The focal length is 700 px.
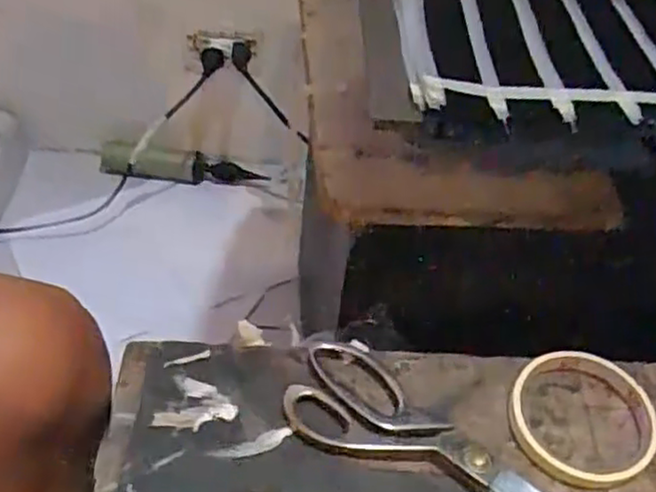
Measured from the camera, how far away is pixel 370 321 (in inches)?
22.99

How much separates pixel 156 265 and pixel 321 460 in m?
0.721

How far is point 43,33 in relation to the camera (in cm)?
108.2

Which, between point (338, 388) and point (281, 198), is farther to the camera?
point (281, 198)

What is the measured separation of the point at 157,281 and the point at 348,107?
0.562m

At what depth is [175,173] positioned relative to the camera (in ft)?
3.791

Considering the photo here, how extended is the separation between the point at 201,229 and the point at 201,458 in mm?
735

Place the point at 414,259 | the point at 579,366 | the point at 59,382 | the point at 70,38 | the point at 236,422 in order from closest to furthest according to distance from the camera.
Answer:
the point at 59,382 < the point at 236,422 < the point at 579,366 < the point at 414,259 < the point at 70,38

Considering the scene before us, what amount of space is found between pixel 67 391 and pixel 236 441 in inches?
4.05

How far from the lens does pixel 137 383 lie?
432 mm

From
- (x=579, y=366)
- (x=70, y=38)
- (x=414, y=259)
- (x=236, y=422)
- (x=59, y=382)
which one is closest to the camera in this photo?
(x=59, y=382)

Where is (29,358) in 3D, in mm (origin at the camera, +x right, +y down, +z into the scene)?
(-167, 63, 381)

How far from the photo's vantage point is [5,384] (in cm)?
37.0

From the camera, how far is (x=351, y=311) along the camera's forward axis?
580 millimetres

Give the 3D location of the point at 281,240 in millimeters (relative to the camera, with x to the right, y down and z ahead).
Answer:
(-72, -8, 1096)

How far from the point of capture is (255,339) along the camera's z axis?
18.34 inches

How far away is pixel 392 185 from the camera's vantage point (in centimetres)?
54.1

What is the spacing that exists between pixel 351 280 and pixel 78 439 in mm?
257

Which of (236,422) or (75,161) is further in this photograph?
(75,161)

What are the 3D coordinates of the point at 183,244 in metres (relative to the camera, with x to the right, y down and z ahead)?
(-0.228, -0.002, 1.097)

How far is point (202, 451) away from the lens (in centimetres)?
40.7

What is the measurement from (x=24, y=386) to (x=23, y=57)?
89.4 centimetres

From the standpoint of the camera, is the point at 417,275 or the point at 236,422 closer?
the point at 236,422
